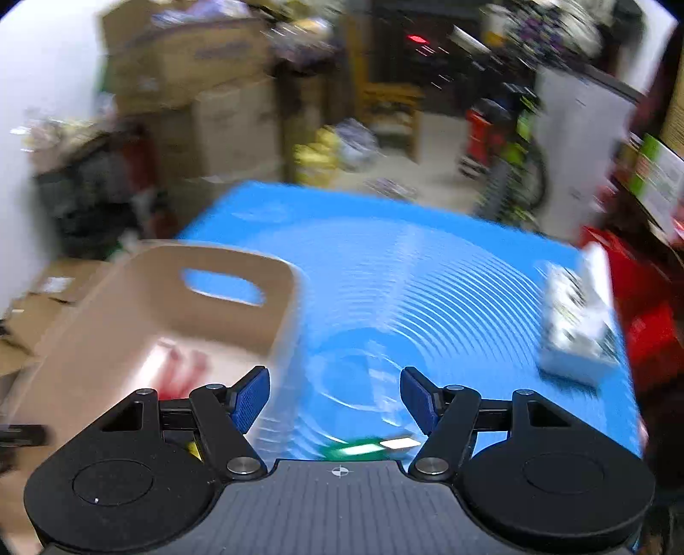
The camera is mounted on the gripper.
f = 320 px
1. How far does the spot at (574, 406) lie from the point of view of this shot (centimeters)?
25.8
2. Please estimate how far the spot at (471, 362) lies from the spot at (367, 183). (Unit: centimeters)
140.7
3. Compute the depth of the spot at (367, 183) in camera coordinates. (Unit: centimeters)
154.9
